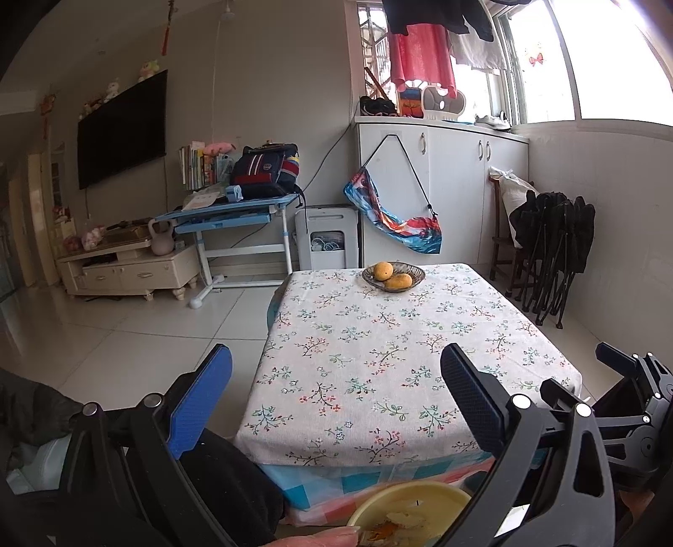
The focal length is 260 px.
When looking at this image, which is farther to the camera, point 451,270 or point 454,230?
point 454,230

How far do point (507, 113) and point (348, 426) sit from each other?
224.8 cm

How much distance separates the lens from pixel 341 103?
140.1 centimetres

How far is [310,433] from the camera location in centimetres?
25.2

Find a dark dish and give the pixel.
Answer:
[393, 276]

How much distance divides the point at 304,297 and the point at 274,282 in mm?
1132

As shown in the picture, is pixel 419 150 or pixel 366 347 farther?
pixel 419 150

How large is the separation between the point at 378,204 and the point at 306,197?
1.654ft

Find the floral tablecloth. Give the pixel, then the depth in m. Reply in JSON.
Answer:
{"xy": [379, 345], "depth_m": 0.405}

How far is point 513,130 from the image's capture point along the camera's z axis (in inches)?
53.58

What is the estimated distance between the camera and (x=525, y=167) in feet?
4.280

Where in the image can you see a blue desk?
(236, 211)

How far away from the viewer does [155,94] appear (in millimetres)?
1219

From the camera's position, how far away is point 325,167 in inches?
61.38

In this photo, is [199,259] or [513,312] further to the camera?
[199,259]

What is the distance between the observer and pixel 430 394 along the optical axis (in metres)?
0.295

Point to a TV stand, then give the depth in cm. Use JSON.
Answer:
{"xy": [126, 265], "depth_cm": 137.6}

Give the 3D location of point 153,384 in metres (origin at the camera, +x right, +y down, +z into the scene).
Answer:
(-0.754, 0.465, 0.815)

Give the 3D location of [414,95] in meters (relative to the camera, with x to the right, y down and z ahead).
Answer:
(0.553, -1.227, 1.422)

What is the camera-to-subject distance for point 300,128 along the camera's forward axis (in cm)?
146.1

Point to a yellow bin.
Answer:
(414, 503)

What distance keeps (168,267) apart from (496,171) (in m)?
2.135
